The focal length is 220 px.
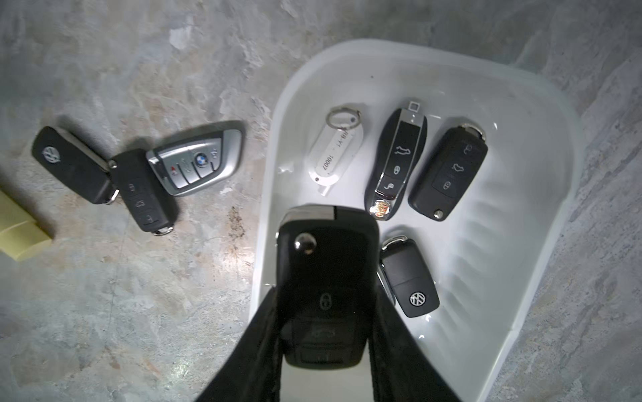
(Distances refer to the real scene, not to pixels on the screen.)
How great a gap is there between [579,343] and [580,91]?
20.9 centimetres

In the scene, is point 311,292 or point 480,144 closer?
point 311,292

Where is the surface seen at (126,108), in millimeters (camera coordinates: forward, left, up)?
(191, 167, 72)

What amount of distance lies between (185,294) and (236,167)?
0.125 meters

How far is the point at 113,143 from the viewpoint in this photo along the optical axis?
19.5 cm

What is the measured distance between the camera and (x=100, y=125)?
0.635ft

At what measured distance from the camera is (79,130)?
0.195 meters

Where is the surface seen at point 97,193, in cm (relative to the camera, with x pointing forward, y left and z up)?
(18.6, 18.7, 0.5)

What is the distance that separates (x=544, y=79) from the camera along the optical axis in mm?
179

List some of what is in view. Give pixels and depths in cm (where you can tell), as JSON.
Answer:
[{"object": "storage box", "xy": [520, 175]}, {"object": "car key", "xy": [326, 257], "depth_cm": 7.9}]

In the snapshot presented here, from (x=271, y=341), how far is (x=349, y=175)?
0.140 meters

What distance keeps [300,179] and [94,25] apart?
0.664ft

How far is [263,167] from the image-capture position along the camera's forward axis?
0.195 metres

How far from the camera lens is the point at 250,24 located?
17.9cm

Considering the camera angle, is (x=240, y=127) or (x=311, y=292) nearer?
(x=311, y=292)

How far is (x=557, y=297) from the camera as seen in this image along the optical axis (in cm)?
20.3

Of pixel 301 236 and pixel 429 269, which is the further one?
pixel 429 269

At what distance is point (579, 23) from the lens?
0.173 meters
